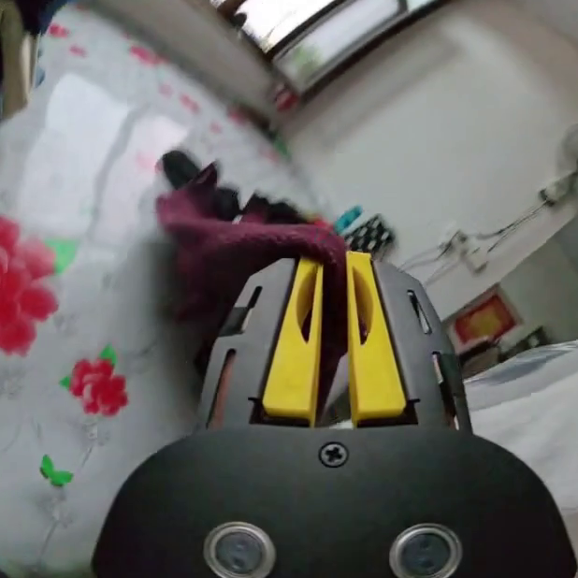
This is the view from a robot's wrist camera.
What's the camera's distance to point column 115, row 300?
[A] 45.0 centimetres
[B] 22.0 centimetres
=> [A]
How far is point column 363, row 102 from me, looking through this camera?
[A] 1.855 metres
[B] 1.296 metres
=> [A]
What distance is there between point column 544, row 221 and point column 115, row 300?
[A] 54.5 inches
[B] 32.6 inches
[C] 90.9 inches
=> [C]
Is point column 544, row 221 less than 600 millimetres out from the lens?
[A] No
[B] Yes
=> [A]
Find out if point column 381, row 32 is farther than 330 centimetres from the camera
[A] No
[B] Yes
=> [A]
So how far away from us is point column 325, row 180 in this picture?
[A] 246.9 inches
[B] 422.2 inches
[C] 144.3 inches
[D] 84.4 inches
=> [D]
